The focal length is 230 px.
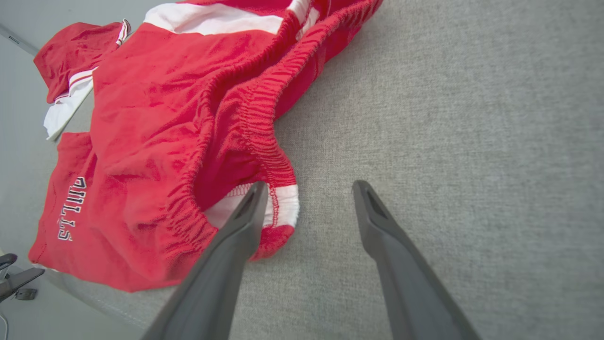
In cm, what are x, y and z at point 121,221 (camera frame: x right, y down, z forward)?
(-11.1, 3.3, 14.1)

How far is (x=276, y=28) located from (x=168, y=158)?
0.376 ft

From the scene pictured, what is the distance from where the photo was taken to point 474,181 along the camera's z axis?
0.093 metres

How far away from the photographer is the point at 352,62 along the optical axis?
0.137 meters

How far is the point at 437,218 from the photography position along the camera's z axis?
0.312 feet

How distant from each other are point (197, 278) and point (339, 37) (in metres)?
0.130

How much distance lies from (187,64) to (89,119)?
0.207 metres

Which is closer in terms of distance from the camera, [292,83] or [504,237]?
[504,237]

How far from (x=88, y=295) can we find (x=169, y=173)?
0.208m

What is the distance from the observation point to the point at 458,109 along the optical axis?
0.103 m

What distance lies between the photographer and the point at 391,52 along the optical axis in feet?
0.419

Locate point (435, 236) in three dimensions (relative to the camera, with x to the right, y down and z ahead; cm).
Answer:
(5.4, 2.8, 9.4)

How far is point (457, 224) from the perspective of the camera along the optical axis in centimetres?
9.2

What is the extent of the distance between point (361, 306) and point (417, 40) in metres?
0.136

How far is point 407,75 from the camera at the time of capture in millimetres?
119

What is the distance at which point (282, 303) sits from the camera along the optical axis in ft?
0.387

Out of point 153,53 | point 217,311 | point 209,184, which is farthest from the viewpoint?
point 153,53

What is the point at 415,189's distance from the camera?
10.1cm

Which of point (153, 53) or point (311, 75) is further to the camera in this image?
point (153, 53)

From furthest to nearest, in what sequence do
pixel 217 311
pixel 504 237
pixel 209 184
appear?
1. pixel 209 184
2. pixel 504 237
3. pixel 217 311

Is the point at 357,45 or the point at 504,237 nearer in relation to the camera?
the point at 504,237

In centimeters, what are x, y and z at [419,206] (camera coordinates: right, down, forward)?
(5.0, 1.6, 9.9)
